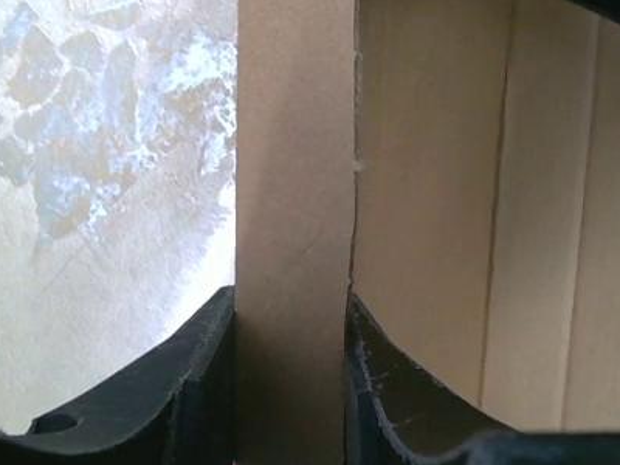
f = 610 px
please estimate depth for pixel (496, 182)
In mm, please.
approximately 194 mm

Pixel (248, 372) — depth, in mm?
approximately 117 mm

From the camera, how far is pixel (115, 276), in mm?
approximately 243 mm

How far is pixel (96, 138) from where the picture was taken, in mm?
approximately 234 mm

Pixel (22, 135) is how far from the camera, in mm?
approximately 237 mm

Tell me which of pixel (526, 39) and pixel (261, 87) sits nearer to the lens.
pixel (261, 87)

